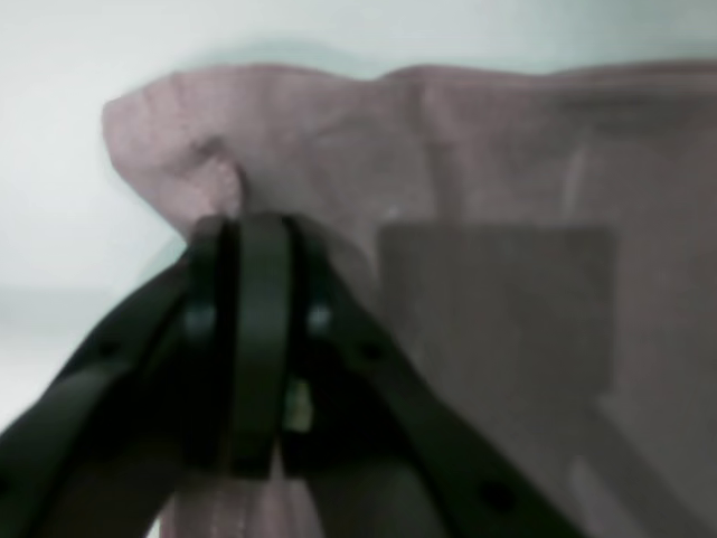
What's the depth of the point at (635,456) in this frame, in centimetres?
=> 15.1 centimetres
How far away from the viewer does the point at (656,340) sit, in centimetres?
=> 14.7 centimetres
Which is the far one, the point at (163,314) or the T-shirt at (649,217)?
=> the T-shirt at (649,217)
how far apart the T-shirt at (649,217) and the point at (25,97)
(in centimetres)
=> 13.9 centimetres
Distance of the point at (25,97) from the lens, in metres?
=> 0.124 metres
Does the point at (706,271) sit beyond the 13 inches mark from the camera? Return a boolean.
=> false
